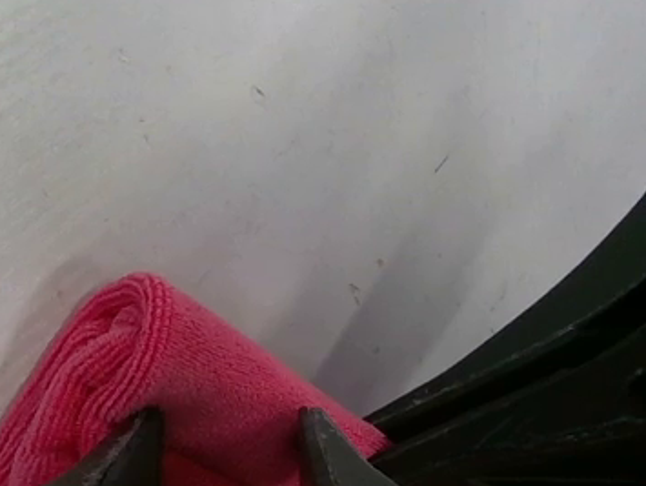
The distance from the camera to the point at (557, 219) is 0.31 m.
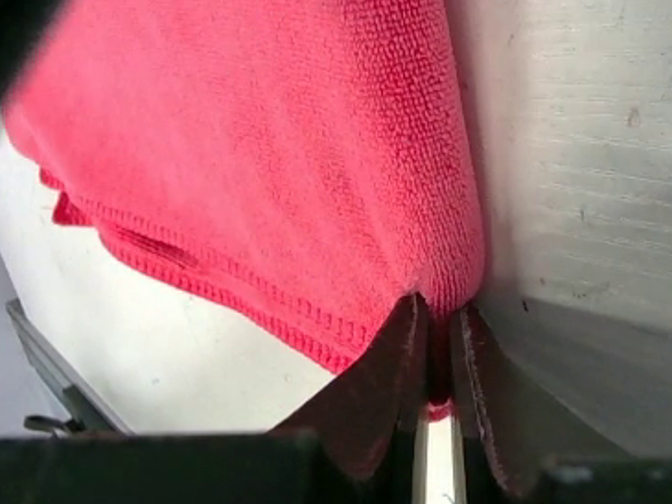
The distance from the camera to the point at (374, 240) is 0.15 m.
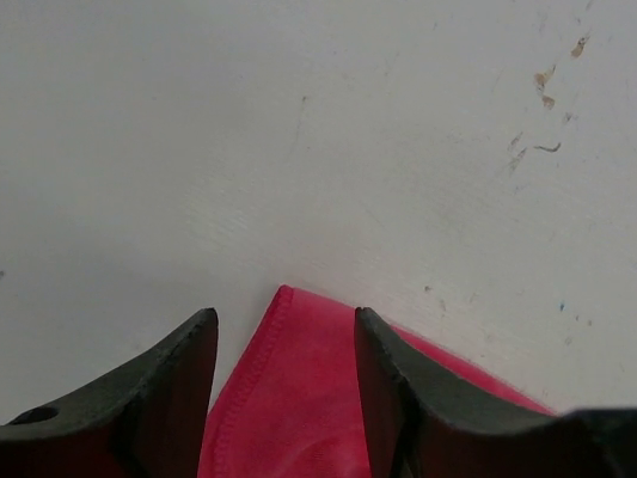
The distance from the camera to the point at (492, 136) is 0.27 m.
